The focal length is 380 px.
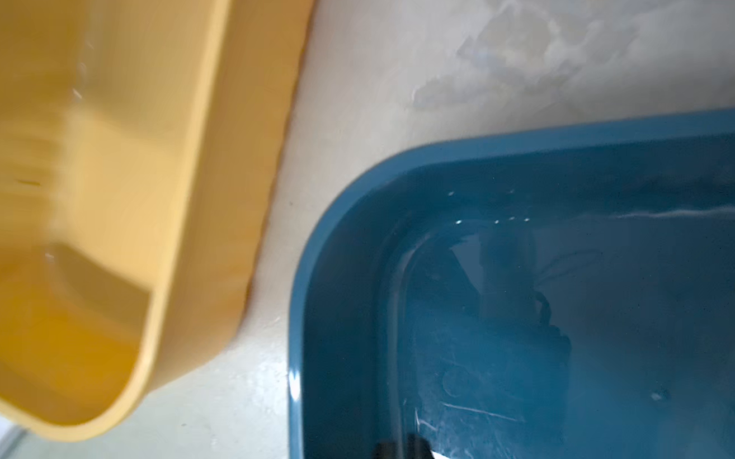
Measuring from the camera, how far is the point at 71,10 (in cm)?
23.3

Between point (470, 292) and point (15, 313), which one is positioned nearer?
point (470, 292)

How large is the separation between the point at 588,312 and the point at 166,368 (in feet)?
0.544

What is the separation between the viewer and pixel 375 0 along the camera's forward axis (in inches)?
7.17

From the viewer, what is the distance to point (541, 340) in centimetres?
14.7

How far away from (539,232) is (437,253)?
1.67 inches

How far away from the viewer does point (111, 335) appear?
220 mm

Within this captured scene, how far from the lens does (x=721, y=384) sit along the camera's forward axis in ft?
0.409

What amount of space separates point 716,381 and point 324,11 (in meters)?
0.221

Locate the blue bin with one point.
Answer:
[626, 169]

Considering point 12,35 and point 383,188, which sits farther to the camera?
point 12,35

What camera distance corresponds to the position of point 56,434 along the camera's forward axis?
150mm

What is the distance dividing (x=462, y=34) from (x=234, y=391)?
199 millimetres

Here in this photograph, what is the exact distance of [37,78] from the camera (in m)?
0.226

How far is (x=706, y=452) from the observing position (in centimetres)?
12.5

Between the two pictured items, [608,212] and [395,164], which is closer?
[395,164]

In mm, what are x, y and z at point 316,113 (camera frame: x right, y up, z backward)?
(-24, 52, -190)

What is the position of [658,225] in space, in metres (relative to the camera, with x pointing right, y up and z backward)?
(0.111, 0.001, -0.135)
